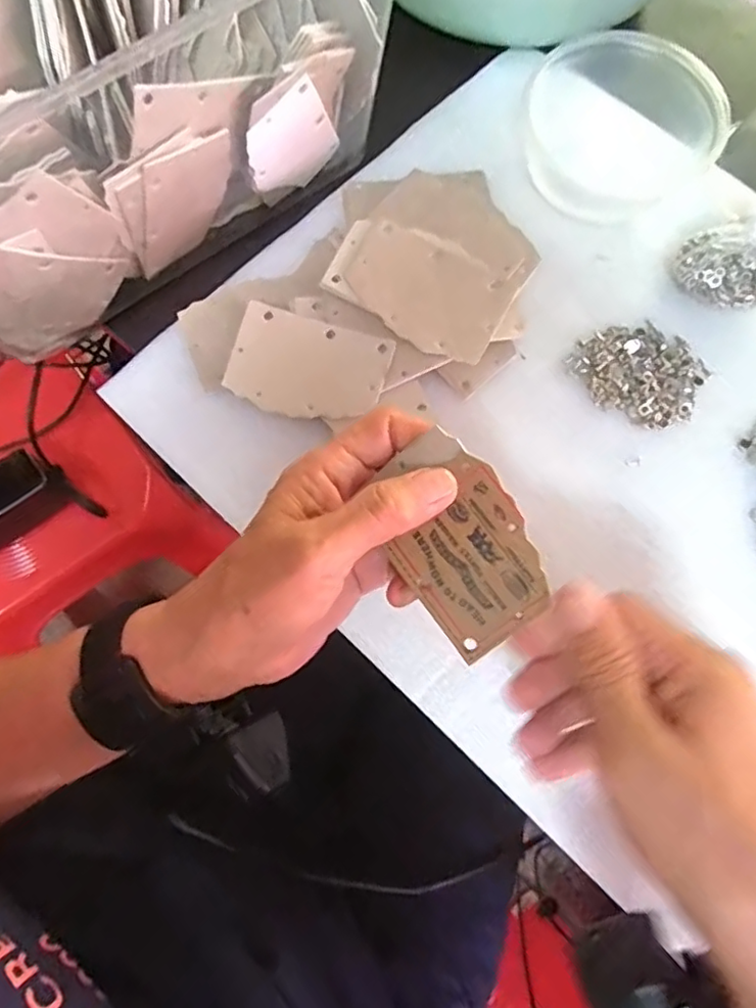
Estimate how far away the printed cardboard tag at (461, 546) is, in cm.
24.6
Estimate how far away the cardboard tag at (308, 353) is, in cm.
33.3
